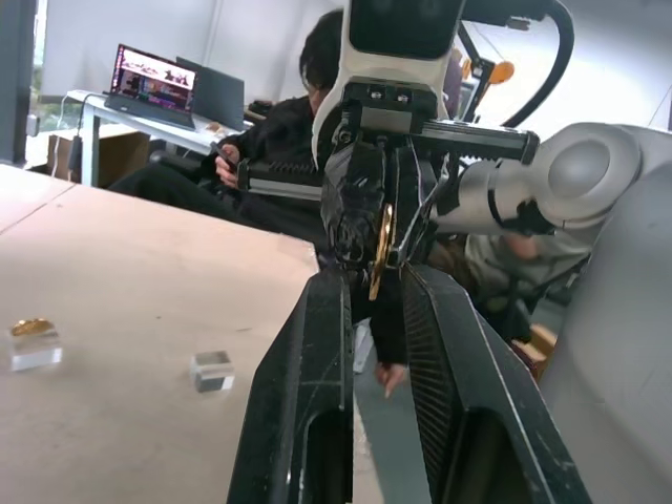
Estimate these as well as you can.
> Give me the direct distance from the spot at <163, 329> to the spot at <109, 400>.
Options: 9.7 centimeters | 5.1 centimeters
9.7 centimeters
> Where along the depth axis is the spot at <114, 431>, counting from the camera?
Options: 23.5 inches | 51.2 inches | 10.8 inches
10.8 inches
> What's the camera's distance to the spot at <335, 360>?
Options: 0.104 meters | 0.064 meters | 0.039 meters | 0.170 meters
0.064 meters
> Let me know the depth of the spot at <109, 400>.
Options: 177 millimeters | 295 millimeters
295 millimeters
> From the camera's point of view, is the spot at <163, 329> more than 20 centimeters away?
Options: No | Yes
Yes
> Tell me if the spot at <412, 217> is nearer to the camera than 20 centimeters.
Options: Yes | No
Yes
